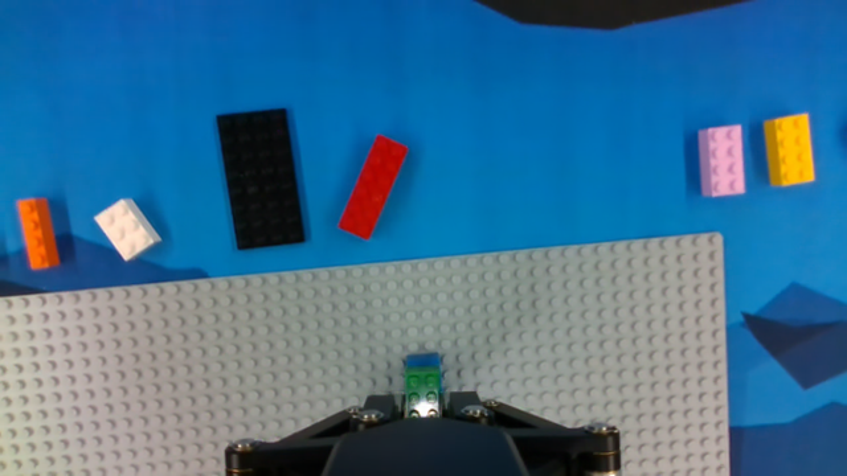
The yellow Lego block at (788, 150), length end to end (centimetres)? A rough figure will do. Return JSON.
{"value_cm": 3}
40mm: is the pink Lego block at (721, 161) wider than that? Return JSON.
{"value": false}
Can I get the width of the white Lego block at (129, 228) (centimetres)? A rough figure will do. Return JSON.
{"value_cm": 2}
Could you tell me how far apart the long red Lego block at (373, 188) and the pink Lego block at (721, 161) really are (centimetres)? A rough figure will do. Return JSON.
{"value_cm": 16}
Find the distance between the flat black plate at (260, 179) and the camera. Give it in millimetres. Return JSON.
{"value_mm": 281}
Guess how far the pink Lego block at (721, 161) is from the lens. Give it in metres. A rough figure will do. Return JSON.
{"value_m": 0.28}
